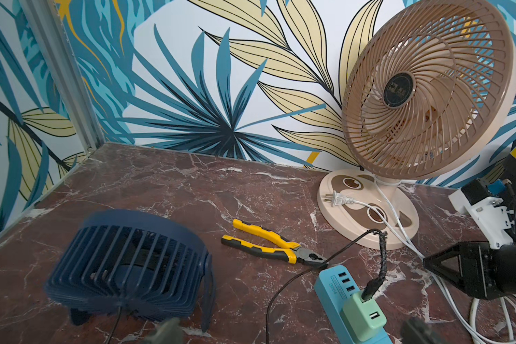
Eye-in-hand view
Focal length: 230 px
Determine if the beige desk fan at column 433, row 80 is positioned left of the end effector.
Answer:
No.
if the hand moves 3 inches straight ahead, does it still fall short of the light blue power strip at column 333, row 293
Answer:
Yes.
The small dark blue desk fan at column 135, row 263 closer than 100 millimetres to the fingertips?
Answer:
No.
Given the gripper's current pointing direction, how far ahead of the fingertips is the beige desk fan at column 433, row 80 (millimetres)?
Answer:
288 millimetres.
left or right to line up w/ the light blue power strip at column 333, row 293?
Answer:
Right.
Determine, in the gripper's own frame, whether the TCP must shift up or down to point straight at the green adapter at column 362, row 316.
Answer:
Down.
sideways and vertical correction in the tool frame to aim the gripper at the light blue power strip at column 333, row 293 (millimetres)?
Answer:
59 millimetres right and 168 millimetres down.
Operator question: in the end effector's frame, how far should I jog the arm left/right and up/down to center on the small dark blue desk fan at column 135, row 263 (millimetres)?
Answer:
135 millimetres left and 50 millimetres down.
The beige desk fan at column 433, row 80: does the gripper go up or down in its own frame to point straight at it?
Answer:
Up.
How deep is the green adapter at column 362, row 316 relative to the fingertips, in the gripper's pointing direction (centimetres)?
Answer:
10.9 centimetres.
